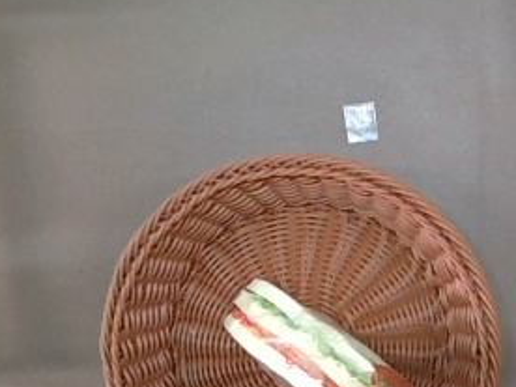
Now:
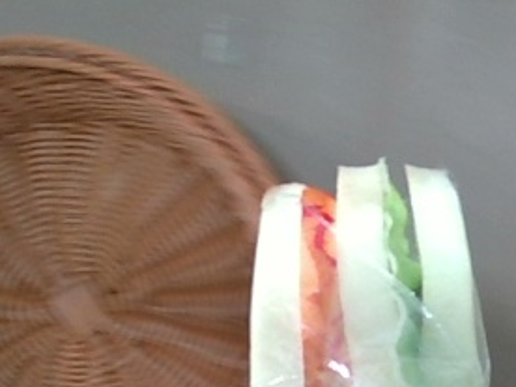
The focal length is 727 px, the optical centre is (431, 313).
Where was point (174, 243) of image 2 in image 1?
[362, 279]
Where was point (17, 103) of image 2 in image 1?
[229, 212]
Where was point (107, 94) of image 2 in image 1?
[297, 185]
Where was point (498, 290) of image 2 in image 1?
out of view
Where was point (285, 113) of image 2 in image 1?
[415, 162]
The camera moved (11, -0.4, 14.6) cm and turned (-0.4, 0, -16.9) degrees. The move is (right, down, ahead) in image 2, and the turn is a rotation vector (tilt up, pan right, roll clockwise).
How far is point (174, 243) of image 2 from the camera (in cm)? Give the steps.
Match in image 1: (362, 279)
Lens distortion: small
Corrected for the turn = (362, 279) rotated by (0.4, 0, 16.9) degrees = (376, 255)
Shift in x = 376 - 174 = 202 px
Pixels from centre = 376 - 431 = -55 px
Depth = (focal length · move right - pixels from centre · move ahead) / shift = (727 · 11 - (-55) · 14.6) / 202 = (7997 - (-803)) / 202 = 8800 / 202 = 43.6 cm
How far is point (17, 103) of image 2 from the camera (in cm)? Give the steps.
Match in image 1: (229, 212)
Lens distortion: small
Corrected for the turn = (229, 212) rotated by (0.4, 0, 16.9) degrees = (268, 152)
Shift in x = 268 - 17 = 251 px
Pixels from centre = 268 - 431 = -163 px
Depth = (focal length · move right - pixels from centre · move ahead) / shift = (727 · 11 - (-163) · 14.6) / 251 = (7997 - (-2379.8)) / 251 = 10376.8 / 251 = 41.3 cm
